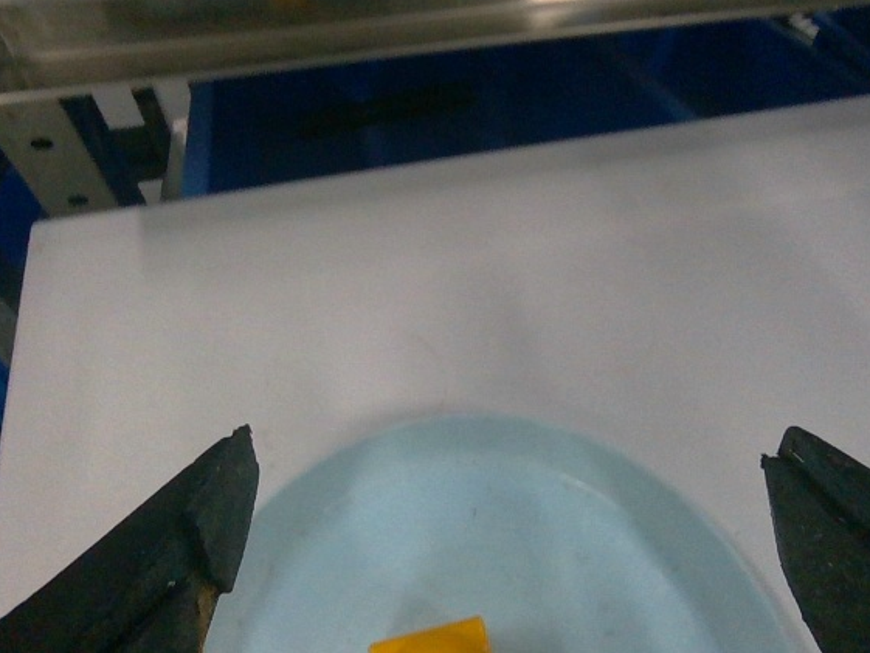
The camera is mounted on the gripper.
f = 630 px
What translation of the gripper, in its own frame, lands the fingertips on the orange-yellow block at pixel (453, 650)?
Left: 0.3 in, down: 2.7 in, forward: 0.4 in
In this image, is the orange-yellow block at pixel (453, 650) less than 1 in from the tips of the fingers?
No
